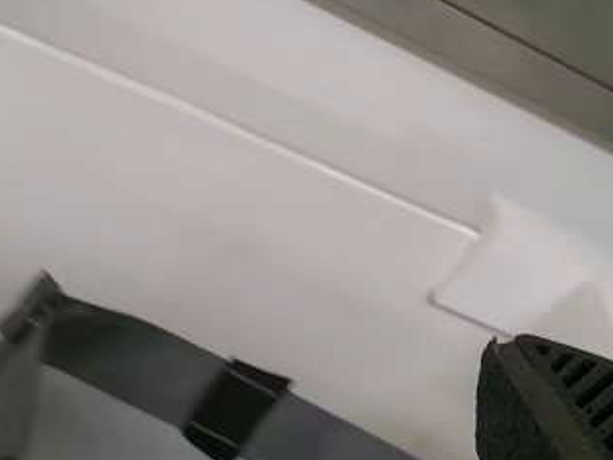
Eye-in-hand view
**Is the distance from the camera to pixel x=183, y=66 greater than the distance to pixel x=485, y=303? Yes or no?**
yes

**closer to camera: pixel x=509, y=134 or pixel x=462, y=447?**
pixel x=462, y=447

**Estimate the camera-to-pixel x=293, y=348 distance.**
478mm

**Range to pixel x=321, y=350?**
479mm

